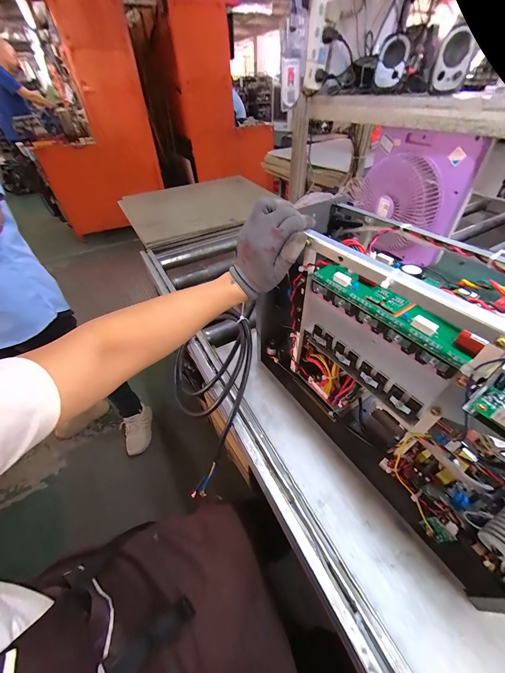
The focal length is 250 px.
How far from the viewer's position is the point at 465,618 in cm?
28.4

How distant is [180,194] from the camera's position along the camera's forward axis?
142.0 centimetres

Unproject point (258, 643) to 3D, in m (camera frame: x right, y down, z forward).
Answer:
(0.010, 0.463, 0.380)

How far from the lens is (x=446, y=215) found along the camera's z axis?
0.68 meters

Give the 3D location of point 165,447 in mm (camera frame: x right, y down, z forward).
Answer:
(-427, 546, 1243)

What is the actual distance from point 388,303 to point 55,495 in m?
1.51

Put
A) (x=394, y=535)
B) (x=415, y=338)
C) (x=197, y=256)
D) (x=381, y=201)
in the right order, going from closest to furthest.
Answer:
(x=415, y=338) < (x=394, y=535) < (x=381, y=201) < (x=197, y=256)

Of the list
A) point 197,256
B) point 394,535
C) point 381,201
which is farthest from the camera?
point 197,256

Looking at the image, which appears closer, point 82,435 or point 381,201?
point 381,201

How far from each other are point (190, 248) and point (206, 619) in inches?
41.28

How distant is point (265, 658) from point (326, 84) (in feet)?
4.67

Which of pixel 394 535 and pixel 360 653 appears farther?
pixel 394 535

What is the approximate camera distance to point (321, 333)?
1.305ft

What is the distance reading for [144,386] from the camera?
4.429 feet

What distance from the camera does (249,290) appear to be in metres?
0.38

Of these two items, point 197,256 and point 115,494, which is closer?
point 197,256

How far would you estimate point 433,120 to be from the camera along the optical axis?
59.0cm

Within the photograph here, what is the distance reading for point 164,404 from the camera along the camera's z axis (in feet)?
4.38

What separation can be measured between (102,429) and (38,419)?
4.187 feet

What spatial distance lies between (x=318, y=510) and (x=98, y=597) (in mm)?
294

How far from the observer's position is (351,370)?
36.2 cm

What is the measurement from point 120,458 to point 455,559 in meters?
1.28

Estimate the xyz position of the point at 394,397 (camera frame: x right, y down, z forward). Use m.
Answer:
(0.179, 0.077, 0.320)
